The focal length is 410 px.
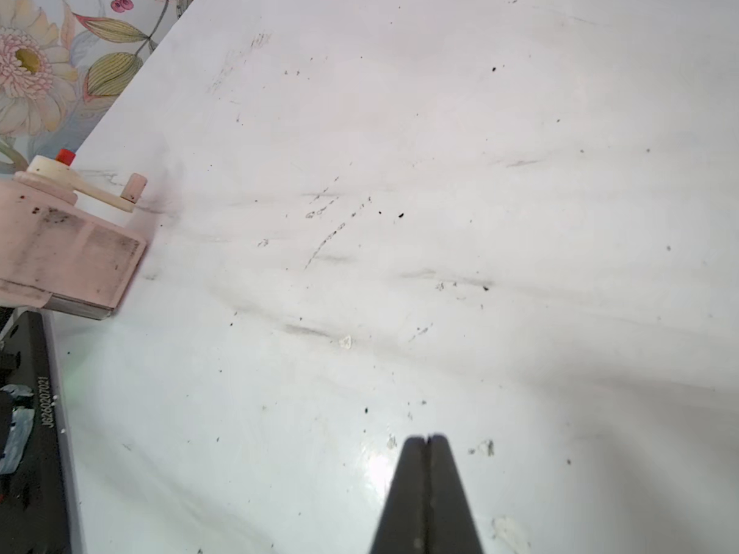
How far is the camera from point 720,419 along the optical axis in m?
0.111

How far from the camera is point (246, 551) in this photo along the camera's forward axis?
0.195m

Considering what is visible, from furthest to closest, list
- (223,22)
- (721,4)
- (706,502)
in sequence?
1. (223,22)
2. (721,4)
3. (706,502)

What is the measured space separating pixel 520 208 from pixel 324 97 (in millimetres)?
157

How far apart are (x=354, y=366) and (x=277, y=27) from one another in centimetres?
27.0

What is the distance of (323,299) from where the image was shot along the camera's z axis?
0.691 ft

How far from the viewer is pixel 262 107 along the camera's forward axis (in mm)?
296

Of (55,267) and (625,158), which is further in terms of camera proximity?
(55,267)

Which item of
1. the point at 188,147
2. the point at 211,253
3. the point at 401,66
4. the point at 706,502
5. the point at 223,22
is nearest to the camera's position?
the point at 706,502

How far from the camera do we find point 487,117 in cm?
18.4

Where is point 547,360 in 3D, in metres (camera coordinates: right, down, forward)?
(0.063, 0.027, 0.142)

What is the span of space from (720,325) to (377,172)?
0.158m

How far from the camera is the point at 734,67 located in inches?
5.03

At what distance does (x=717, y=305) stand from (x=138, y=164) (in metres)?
0.413

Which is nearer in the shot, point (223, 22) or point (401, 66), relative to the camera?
point (401, 66)

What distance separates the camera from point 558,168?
15.7 cm

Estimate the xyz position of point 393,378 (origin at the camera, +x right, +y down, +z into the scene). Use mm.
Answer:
(11, 38, 176)

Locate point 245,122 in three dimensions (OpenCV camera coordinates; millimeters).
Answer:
(-89, -107, 303)

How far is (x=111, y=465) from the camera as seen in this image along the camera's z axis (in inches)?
10.44

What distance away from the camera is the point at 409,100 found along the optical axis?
0.217m

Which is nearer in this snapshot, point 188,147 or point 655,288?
point 655,288

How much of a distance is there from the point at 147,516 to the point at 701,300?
0.263 metres

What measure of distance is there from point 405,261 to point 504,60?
10.6 cm
